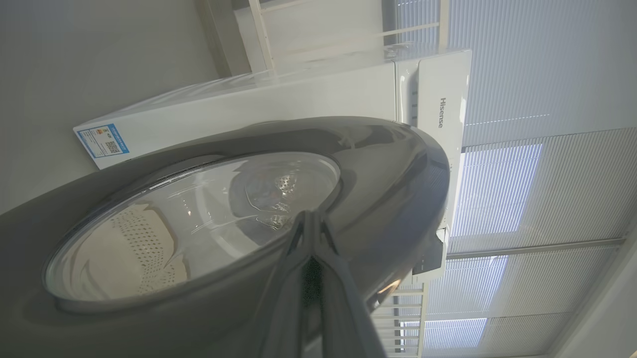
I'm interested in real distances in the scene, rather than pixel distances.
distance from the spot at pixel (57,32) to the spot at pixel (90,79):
105 mm
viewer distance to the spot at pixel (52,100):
458 mm
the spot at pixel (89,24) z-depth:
538 mm
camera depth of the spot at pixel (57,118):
467 mm
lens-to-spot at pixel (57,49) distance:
473 mm
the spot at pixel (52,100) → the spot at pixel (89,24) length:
219 mm
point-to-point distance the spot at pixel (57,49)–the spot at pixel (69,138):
189 mm
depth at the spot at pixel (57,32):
475 mm
